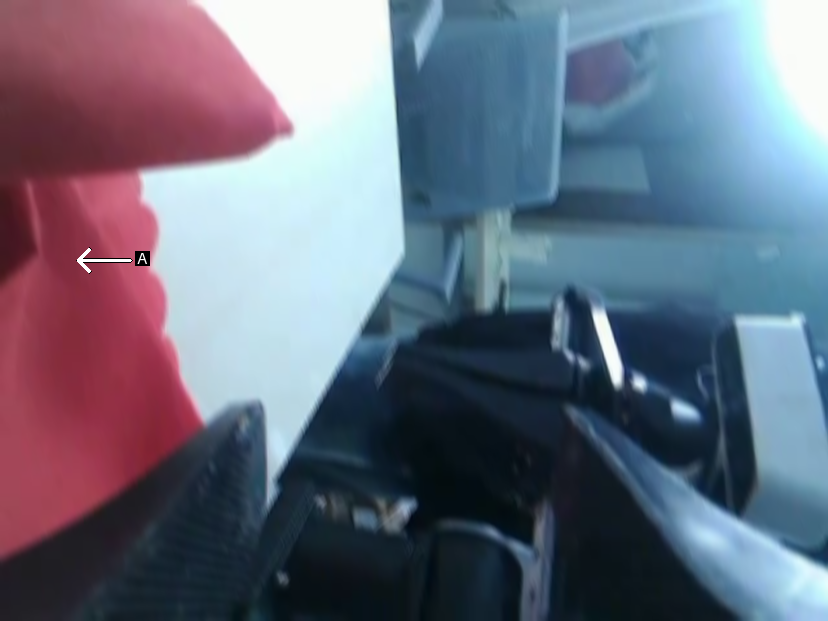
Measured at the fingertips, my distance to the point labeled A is 7.7 inches.
